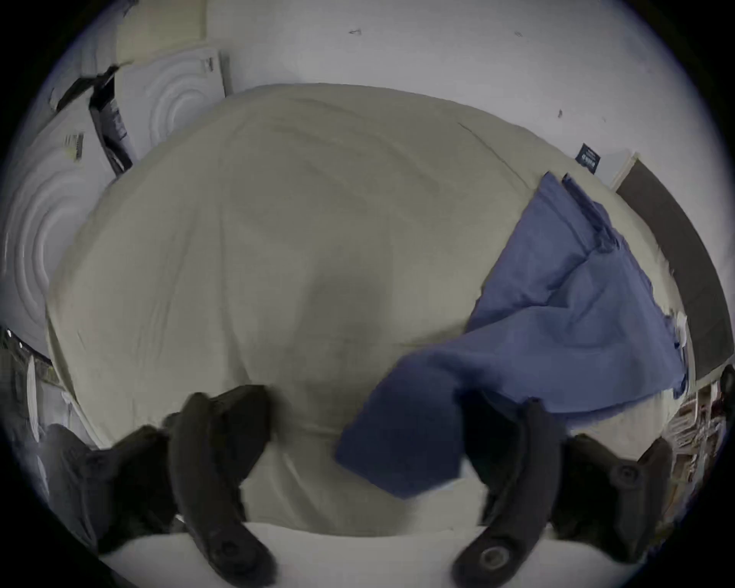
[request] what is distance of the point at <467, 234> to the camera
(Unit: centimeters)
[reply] 15.5 centimeters, roughly.
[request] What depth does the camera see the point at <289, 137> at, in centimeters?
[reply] That's 22.6 centimeters.
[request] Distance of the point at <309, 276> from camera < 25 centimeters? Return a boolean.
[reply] True
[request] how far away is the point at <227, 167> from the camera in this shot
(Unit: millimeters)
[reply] Depth: 189 millimeters.
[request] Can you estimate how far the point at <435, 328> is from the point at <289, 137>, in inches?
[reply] roughly 11.3 inches
